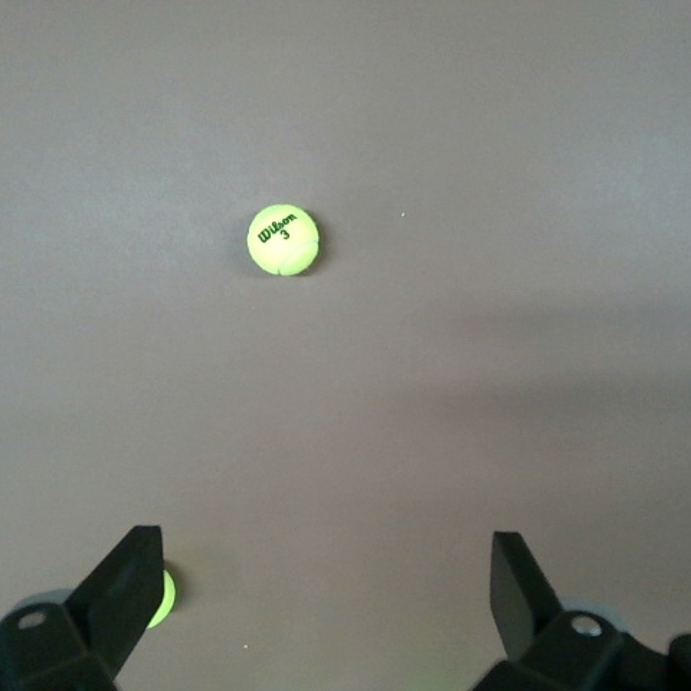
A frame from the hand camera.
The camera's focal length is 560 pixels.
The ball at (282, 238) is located 39.5 centimeters from the end effector's fingertips.
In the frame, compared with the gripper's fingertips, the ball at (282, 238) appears higher.
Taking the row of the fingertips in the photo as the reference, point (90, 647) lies below it.
